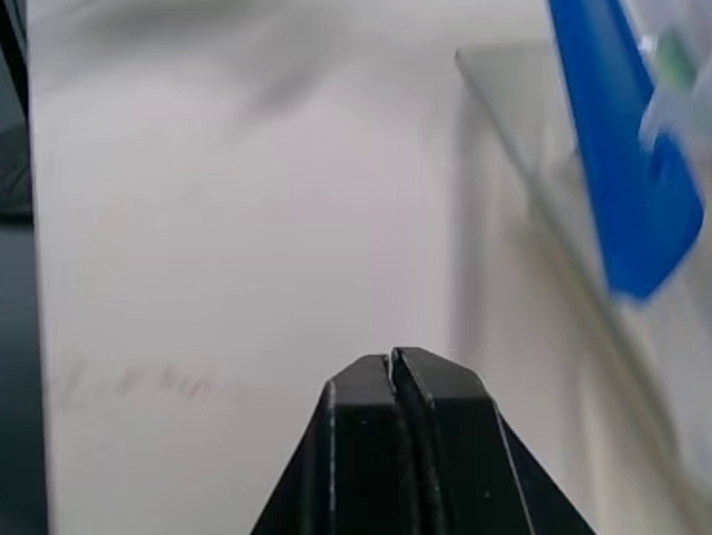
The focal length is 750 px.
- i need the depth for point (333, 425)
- Point (333, 425) sits about 7.1 centimetres away.
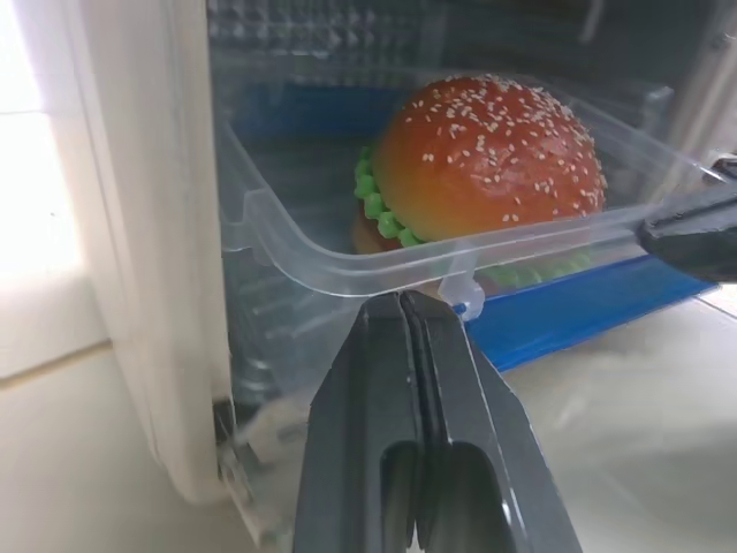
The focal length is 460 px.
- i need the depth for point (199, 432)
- Point (199, 432) sits about 12.2 centimetres away.
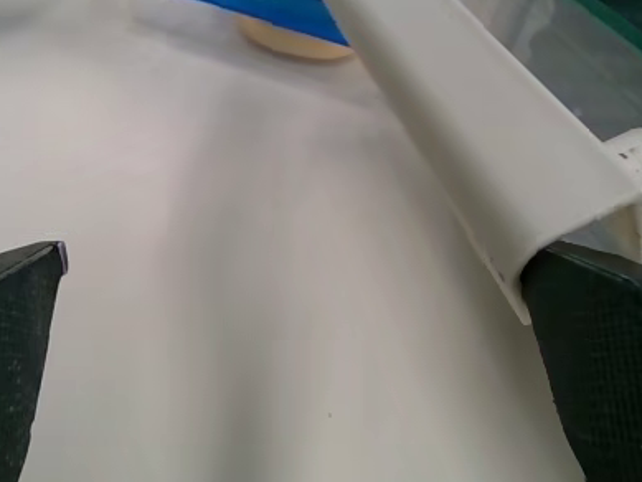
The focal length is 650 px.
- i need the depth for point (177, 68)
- Point (177, 68) sits about 36.2 centimetres away.
